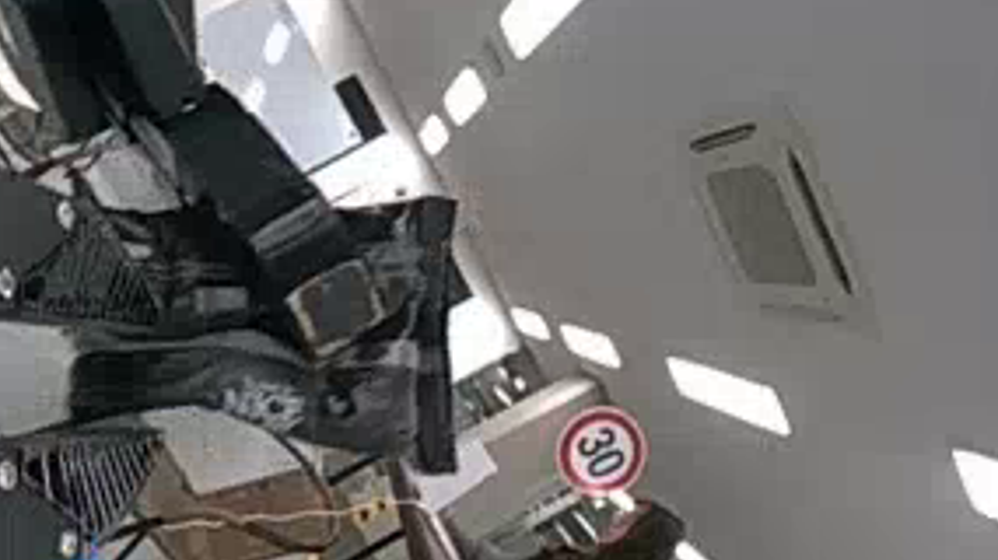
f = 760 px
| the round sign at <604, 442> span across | 1.4 feet |
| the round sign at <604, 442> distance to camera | 12.4 feet |
